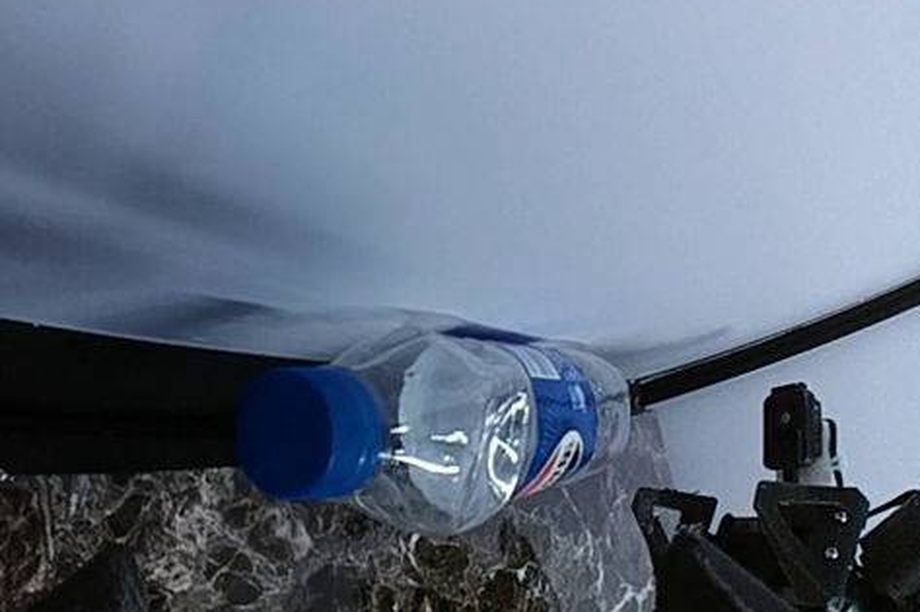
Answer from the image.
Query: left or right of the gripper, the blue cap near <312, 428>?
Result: left
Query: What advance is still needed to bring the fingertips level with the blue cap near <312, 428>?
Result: 4.4 cm
